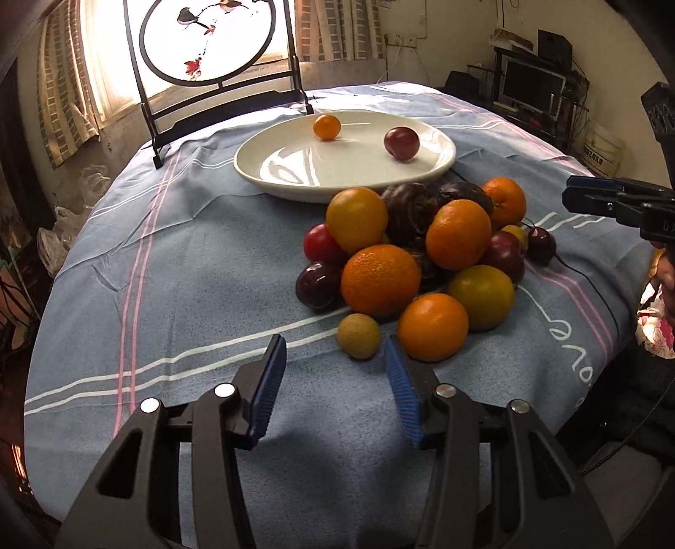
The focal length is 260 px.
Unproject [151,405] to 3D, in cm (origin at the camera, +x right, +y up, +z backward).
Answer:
(-5.8, -4.1, -6.0)

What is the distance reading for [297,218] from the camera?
0.220 m

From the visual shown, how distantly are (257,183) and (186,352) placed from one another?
0.149 meters

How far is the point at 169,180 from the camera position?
12.73 inches

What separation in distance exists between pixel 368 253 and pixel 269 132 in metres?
0.287

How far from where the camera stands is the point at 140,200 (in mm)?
295

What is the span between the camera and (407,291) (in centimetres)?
13.0

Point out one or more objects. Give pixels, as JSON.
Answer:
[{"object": "blue tablecloth", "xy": [582, 363]}]

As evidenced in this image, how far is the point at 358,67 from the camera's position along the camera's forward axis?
38.83 inches

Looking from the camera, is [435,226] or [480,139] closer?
[435,226]

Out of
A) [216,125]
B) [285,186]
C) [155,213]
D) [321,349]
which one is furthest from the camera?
[216,125]

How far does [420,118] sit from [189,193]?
44.5 cm

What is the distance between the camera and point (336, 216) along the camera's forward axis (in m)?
0.143

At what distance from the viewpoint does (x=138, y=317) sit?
0.539 ft

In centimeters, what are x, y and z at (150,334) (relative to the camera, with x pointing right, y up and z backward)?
(-13.6, -4.2, -15.4)

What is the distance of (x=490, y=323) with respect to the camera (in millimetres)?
122

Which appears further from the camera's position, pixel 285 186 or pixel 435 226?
pixel 285 186

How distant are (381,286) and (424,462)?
0.086m
